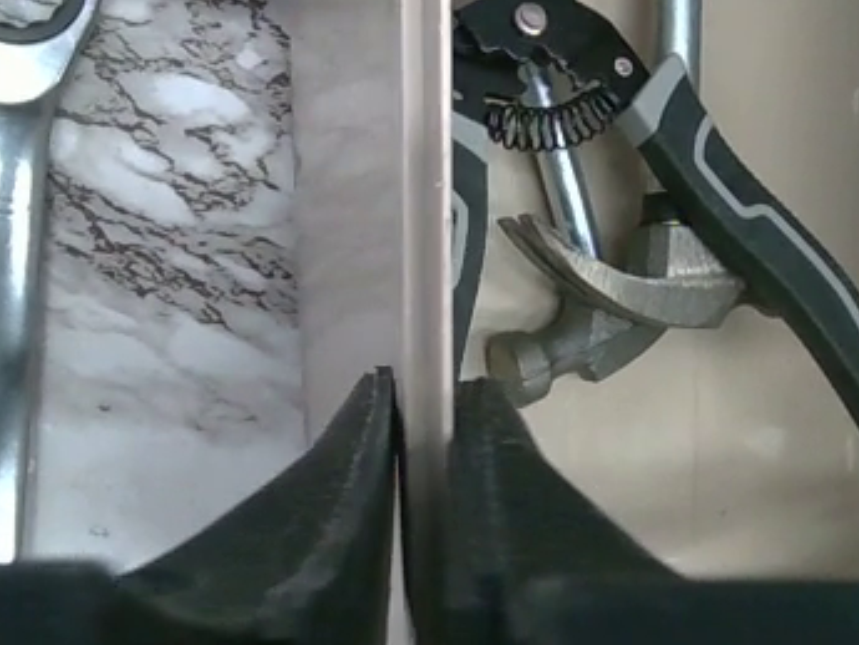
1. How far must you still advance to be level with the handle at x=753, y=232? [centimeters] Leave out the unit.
6.8
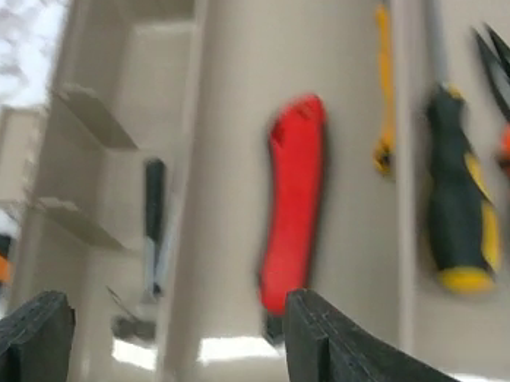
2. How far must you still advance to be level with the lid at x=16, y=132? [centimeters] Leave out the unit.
29.4
